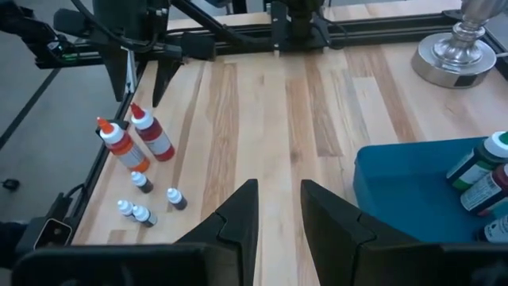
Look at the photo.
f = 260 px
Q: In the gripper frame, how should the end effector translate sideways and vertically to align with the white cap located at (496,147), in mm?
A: right by 260 millimetres, then down by 47 millimetres
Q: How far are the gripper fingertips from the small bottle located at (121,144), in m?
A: approximately 0.328 metres
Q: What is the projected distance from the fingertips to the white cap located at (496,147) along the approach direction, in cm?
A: approximately 17.1 centimetres
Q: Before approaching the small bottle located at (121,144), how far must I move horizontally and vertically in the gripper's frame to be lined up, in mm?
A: left by 202 millimetres, then down by 72 millimetres
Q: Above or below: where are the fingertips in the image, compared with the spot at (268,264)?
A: above
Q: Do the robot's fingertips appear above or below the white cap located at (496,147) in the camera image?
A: below
